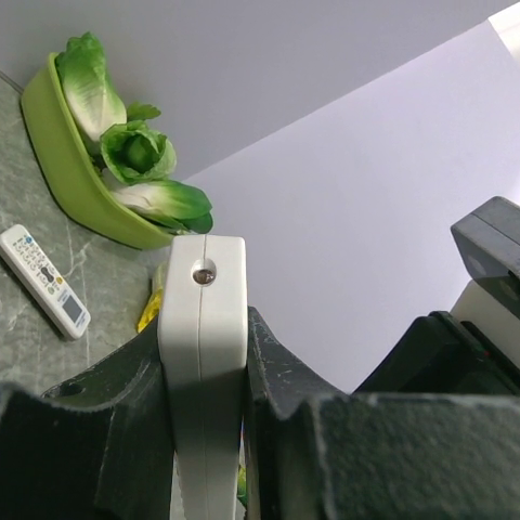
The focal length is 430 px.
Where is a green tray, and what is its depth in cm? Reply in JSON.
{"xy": [79, 192], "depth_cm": 56.3}
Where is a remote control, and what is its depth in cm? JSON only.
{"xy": [14, 244], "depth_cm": 41.5}
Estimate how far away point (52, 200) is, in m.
0.580
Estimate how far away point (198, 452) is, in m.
0.118
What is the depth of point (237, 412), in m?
0.108
